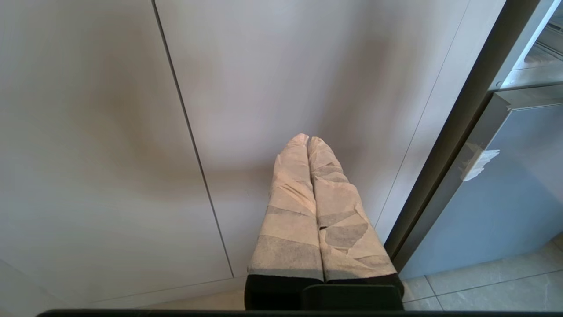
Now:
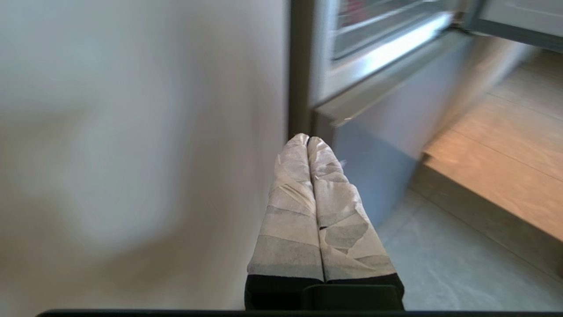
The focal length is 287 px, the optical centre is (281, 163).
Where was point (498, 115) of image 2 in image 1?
hidden
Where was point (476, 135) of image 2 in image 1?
hidden
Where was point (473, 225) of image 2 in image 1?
hidden
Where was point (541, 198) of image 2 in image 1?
hidden
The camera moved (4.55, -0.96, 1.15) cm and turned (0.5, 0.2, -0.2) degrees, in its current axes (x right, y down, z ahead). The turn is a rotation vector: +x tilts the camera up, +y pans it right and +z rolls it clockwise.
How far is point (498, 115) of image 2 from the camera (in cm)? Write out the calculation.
Same point in image 1: hidden, so can't triangulate
Depth ≈ 171.7 cm
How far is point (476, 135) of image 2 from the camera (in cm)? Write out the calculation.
Same point in image 1: hidden, so can't triangulate
Depth ≈ 159.9 cm
